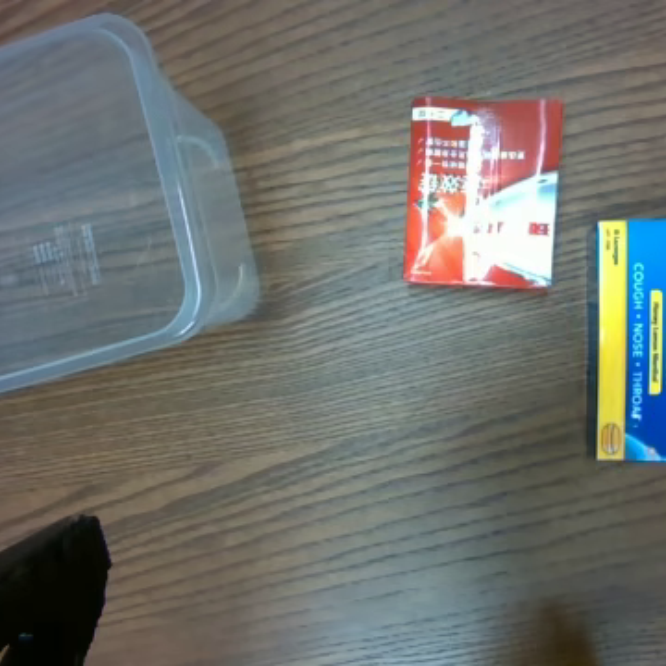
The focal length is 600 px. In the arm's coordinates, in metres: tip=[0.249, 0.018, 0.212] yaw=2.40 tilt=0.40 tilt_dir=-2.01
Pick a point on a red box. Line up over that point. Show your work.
Red box: pixel (485, 145)
Going straight down, the gripper lands at: (438, 377)
Gap right in the picture ≈ 0.022 m
Gap up in the picture ≈ 0.114 m
Picture right, in the arm's axes = (cos(yaw), sin(yaw)) = (cos(2.40), sin(2.40)) = (-0.737, 0.675)
Picture up, in the arm's axes = (-sin(yaw), cos(yaw)) = (-0.675, -0.737)
Move = gap right * picture right + gap up * picture up = 0.022 * (-0.737, 0.675) + 0.114 * (-0.675, -0.737) = (-0.093, -0.069) m
Goal = tip + move = (0.249, 0.018) + (-0.093, -0.069) = (0.156, -0.051) m
Distance to move = sqrt((-0.093)^2 + (-0.069)^2) = 0.116 m
Already lined up (within 0.02 m)? 0.116 >= 0.02, so no
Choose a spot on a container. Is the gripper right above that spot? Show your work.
Container: pixel (24, 239)
Going straight down, the gripper lands at: (438, 377)
Gap right in the picture ≈ -0.244 m
Gap up in the picture ≈ 0.075 m
Picture right, in the arm's axes = (cos(yaw), sin(yaw)) = (cos(2.40), sin(2.40)) = (-0.737, 0.675)
Picture up, in the arm's axes = (-sin(yaw), cos(yaw)) = (-0.675, -0.737)
Move = gap right * picture right + gap up * picture up = -0.244 * (-0.737, 0.675) + 0.075 * (-0.675, -0.737) = (0.129, -0.220) m
Goal = tip + move = (0.249, 0.018) + (0.129, -0.220) = (0.378, -0.202) m
Distance to move = sqrt(0.129^2 + (-0.220)^2) = 0.255 m
Lined up (within 0.02 m)? 0.255 >= 0.02, so no
